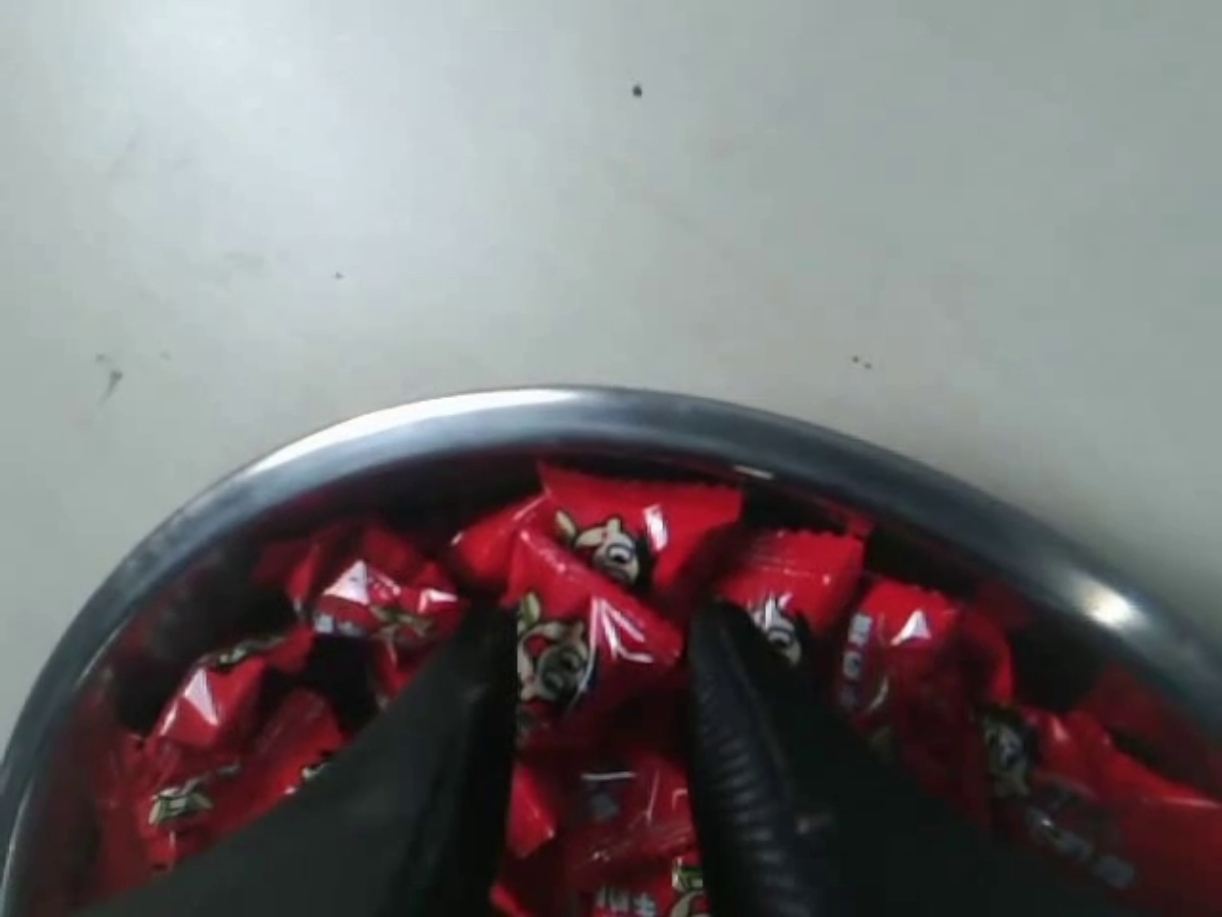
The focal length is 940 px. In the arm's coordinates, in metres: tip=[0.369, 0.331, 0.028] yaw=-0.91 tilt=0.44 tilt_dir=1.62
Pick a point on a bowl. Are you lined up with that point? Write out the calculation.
Bowl: at (464, 449)
Going straight down, the gripper lands at: (628, 643)
Offset right in the picture ≈ -0.025 m
Offset up in the picture ≈ 0.025 m
Picture right, in the arm's axes = (cos(yaw), sin(yaw)) = (cos(-0.91), sin(-0.91)) = (0.614, -0.790)
Picture up, in the arm's axes = (-sin(yaw), cos(yaw)) = (0.790, 0.614)
Move = offset right × picture right + offset up × picture up = -0.025 × (0.614, -0.790) + 0.025 × (0.790, 0.614) = (0.004, 0.035) m
New position = tip + move = (0.369, 0.331) + (0.004, 0.035) = (0.373, 0.366) m
Length of the move = √(0.004² + 0.035²) = 0.035 m
Lined up (within 0.02 m)? 0.035 ≥ 0.02, so no
